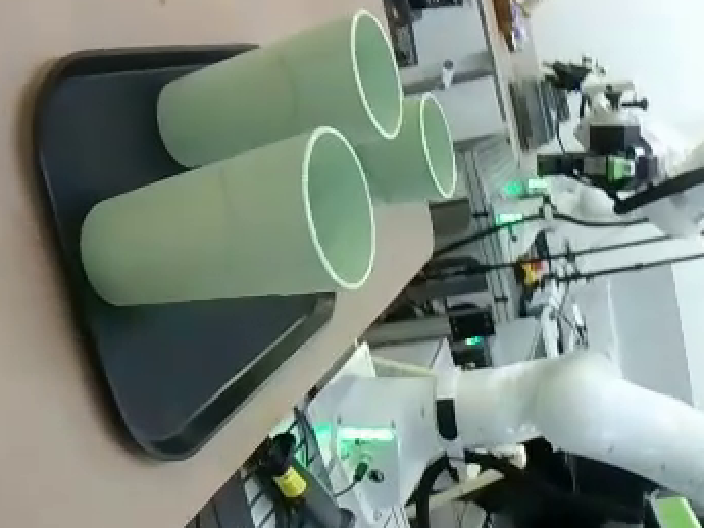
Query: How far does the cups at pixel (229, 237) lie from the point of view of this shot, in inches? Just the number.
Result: 14.5
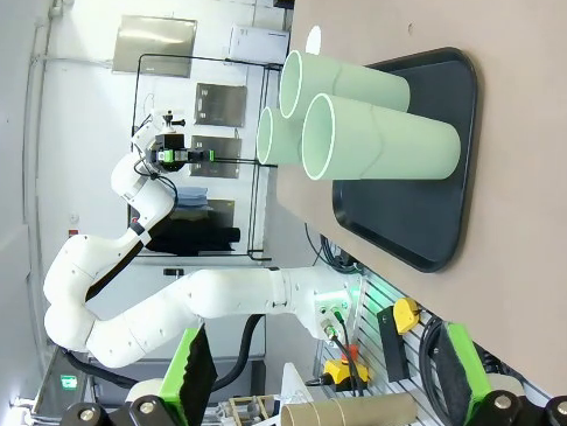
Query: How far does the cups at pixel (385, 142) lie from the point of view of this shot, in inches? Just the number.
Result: 15.6
